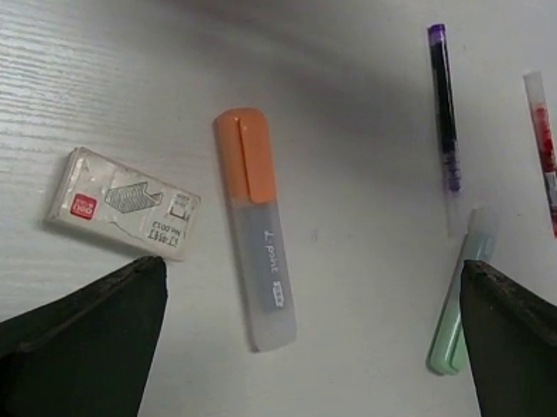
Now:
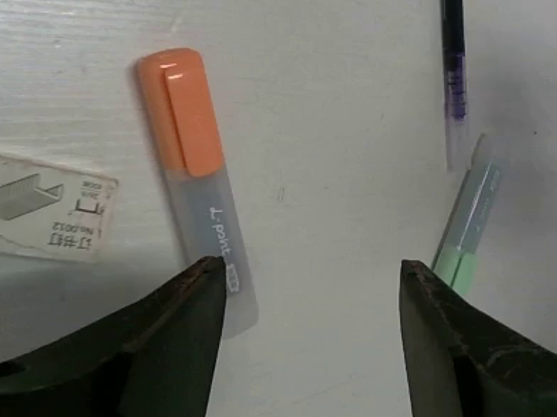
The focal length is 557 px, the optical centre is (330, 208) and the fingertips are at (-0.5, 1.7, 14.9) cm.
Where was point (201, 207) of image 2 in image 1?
[257, 229]
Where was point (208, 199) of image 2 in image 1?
[262, 225]
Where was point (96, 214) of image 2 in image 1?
[183, 219]
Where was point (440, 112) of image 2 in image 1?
[438, 186]
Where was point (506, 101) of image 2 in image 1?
[492, 182]
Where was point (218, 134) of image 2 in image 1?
[273, 174]
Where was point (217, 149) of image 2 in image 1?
[272, 184]
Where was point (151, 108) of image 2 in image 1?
[226, 149]
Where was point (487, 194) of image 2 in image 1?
[483, 257]
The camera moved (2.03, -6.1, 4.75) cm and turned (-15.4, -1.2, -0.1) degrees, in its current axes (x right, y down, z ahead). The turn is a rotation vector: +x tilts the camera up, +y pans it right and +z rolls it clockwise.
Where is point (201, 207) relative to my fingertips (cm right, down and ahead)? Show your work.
Same point in image 1: (257, 229)
Lens distortion: small
Without the rotation = (257, 229) rotated by (15.4, 1.2, 0.1) degrees = (267, 77)
Shift in y = 77 − 207 = -130 px
Pixels from centre = 77 − 208 = -131 px
Depth = (focal length × move down − pixels from centre × move ahead) / shift = (557 × (-6.1) − (-131) × 4.75) / (-130) = (-3397.7 − (-622.25)) / (-130) = -2775.45 / (-130) = 21.3 cm
Right of the camera = (x − centre x) × depth / focal length = (201 − 330) × 21.3 / 557 = -4.9 cm
Down from the camera = (y − centre y) × depth / focal length = (207 − 208) × 21.3 / 557 = 0.0 cm
Offset = (right, down, depth) − fingertips = (-4.9, 0.0, 21.3) − (-0.5, 1.7, 14.9) = (-4.4, -1.7, 6.4) cm
Is that point where the fingertips would close? no
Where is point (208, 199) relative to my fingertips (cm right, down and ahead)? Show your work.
Same point in image 1: (262, 225)
Lens distortion: small
Without the rotation = (262, 225) rotated by (15.4, 1.2, 0.1) degrees = (272, 73)
Shift in y = 73 − 199 = -126 px
Pixels from centre = 73 − 208 = -135 px
Depth = (focal length × move down − pixels from centre × move ahead) / shift = (557 × (-6.1) − (-135) × 4.75) / (-126) = (-3397.7 − (-641.25)) / (-126) = -2756.45 / (-126) = 21.9 cm
Right of the camera = (x − centre x) × depth / focal length = (208 − 330) × 21.9 / 557 = -4.8 cm
Down from the camera = (y − centre y) × depth / focal length = (199 − 208) × 21.9 / 557 = -0.4 cm
Offset = (right, down, depth) − fingertips = (-4.8, -0.4, 21.9) − (-0.5, 1.7, 14.9) = (-4.3, -2.1, 7.0) cm
Is that point where the fingertips would close? no
